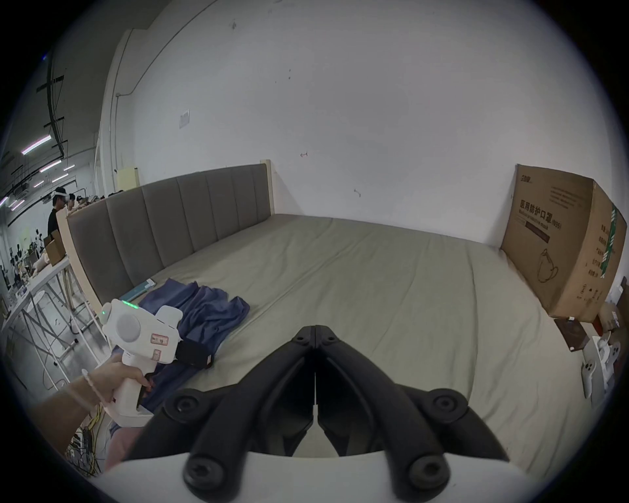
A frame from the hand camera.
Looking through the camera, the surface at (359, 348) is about 32.9 cm away.
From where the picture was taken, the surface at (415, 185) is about 85.0 cm away.
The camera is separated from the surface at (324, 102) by 84.0 cm.
